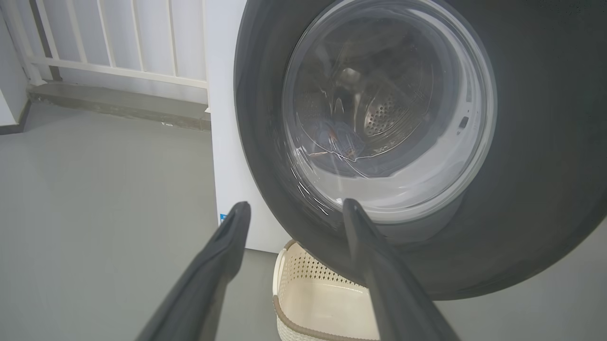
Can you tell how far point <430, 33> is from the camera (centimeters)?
35.3cm
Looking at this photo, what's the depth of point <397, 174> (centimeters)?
49.3cm
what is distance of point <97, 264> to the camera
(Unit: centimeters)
52.5cm
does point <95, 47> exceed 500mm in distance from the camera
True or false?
True
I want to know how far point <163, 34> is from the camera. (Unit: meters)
1.017m
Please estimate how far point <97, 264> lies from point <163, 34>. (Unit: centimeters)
97.3cm
